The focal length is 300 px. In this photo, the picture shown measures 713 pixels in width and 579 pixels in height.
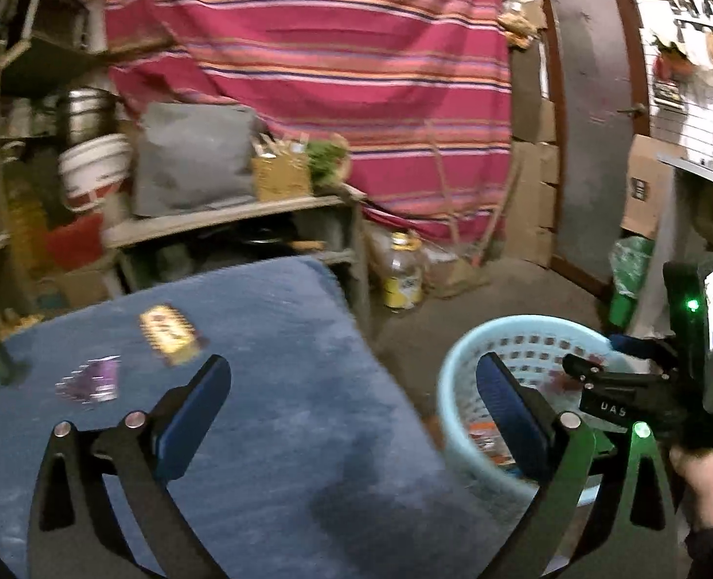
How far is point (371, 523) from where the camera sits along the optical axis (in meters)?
0.156

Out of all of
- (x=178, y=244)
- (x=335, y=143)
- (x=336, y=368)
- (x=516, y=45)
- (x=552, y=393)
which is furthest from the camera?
(x=516, y=45)

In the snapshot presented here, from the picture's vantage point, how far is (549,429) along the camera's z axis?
0.064 meters

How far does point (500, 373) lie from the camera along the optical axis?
94 millimetres

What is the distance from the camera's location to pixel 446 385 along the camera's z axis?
258 mm

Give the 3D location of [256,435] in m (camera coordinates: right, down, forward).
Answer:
(-0.085, 0.127, 0.227)

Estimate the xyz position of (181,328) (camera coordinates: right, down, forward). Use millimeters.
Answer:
(-224, 52, 337)

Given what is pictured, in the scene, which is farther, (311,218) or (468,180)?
(468,180)

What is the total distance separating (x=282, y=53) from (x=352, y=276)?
0.899 metres

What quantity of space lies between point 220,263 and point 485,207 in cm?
130.4

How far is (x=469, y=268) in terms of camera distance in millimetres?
1399

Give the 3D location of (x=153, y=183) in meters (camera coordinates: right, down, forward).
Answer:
(-0.677, -0.343, 0.790)

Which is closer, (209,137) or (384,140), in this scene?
(209,137)

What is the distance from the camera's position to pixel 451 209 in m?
1.361

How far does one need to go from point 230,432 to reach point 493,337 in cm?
30.4

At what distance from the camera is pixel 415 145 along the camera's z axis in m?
1.242

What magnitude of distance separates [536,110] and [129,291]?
199.3 centimetres

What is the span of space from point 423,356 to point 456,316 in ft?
0.927

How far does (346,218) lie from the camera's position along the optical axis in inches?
34.67

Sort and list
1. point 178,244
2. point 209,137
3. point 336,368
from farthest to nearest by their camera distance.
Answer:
1. point 178,244
2. point 209,137
3. point 336,368

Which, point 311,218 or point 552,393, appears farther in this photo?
point 311,218

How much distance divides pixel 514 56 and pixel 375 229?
4.283 ft

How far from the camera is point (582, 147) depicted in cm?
104.7
